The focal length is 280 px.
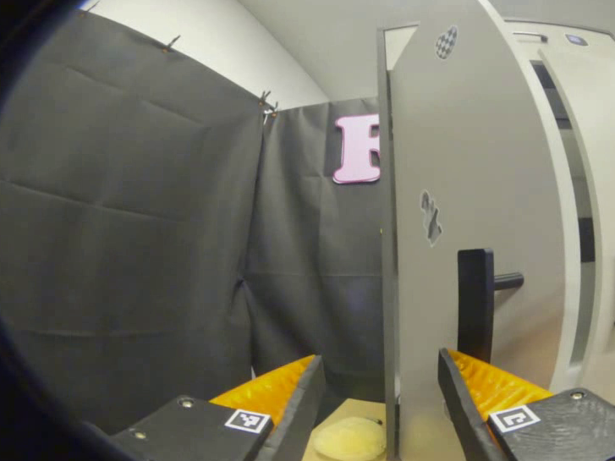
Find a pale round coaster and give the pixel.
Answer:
(348, 441)

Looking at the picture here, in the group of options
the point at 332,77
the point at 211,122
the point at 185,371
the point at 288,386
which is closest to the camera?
the point at 288,386

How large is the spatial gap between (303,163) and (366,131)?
0.311 m

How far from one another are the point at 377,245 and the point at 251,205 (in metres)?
0.590

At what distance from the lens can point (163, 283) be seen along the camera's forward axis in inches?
31.63

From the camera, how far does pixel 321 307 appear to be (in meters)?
0.962

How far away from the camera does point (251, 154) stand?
1.232 m

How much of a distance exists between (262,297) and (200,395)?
20.93 inches

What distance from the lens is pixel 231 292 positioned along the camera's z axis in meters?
1.021

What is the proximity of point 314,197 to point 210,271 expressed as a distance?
1.709 feet

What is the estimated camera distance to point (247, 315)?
3.433 feet

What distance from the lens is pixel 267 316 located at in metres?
1.039

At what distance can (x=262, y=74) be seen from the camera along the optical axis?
5.605 feet

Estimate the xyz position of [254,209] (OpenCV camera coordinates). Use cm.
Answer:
(-23.6, -10.1, 116.5)

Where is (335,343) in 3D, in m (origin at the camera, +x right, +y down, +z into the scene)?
(0.081, 0.472, 0.923)

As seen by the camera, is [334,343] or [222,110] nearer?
[334,343]

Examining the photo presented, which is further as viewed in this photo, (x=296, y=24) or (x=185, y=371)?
(x=296, y=24)

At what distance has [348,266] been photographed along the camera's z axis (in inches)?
37.30
